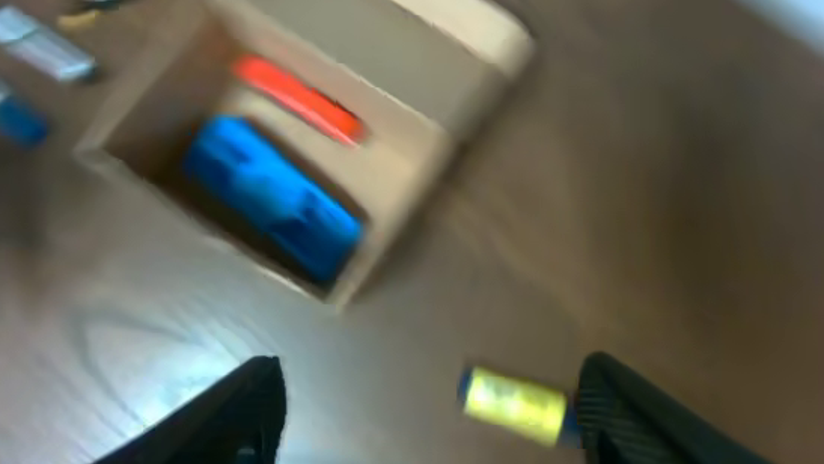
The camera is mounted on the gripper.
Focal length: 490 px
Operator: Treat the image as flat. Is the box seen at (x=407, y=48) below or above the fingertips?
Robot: Above
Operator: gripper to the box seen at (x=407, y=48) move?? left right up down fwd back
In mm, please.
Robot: Left by 18 mm; up by 30 mm; forward by 320 mm
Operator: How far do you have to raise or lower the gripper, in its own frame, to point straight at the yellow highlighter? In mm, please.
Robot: Down by 218 mm
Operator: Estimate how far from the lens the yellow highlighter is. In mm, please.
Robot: 375 mm
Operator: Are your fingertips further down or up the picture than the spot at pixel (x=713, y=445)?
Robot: Up
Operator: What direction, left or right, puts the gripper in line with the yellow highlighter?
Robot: Right
